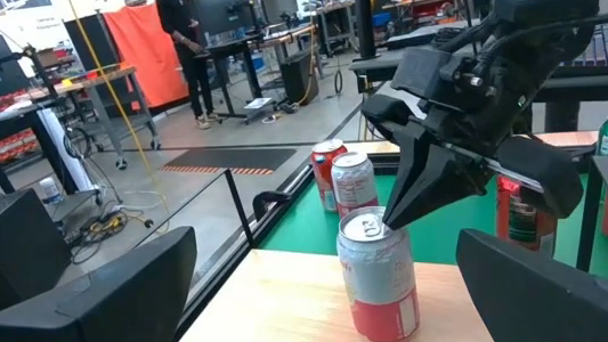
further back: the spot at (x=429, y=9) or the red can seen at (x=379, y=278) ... spot at (x=429, y=9)
